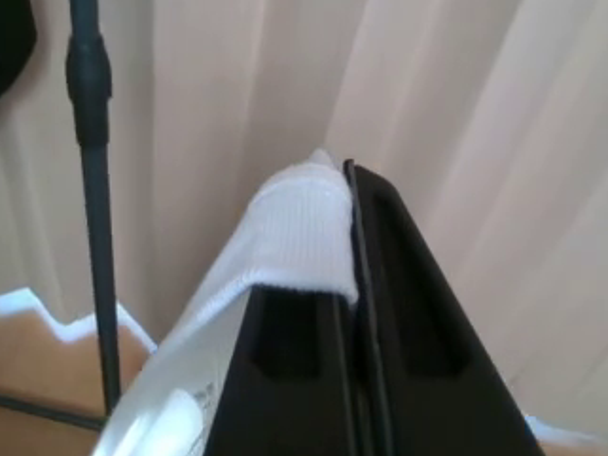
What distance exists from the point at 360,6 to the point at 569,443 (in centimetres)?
101.7

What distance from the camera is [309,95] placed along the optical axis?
0.767 meters

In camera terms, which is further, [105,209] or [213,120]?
[213,120]

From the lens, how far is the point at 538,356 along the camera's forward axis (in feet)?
3.513

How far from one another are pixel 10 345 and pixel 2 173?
1.214 feet

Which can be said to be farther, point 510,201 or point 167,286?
point 167,286

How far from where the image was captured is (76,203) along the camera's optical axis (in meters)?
0.975

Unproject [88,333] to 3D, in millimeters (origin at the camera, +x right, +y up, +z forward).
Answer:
(-427, -210, 1209)

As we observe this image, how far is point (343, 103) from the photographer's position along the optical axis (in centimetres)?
76.4

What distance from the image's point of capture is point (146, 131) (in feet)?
2.682

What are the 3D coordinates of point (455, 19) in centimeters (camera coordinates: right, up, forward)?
(16.4, 22.5, 66.1)

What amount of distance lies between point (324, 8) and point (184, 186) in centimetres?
33.3

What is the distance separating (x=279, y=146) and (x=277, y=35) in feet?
0.548

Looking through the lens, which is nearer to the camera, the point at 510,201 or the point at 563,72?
the point at 563,72

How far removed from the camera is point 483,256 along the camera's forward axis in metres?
0.922

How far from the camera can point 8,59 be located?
668 mm

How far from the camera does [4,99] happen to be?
0.802 meters

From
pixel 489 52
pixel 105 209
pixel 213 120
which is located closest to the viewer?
pixel 105 209

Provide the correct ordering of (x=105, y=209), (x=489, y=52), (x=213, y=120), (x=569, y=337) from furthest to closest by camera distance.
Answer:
(x=569, y=337) → (x=213, y=120) → (x=489, y=52) → (x=105, y=209)

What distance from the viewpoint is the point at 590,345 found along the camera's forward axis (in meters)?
1.020

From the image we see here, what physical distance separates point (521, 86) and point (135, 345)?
86.5cm

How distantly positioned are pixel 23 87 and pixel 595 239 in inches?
31.34

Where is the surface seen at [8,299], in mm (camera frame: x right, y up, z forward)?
(-596, -145, 1226)
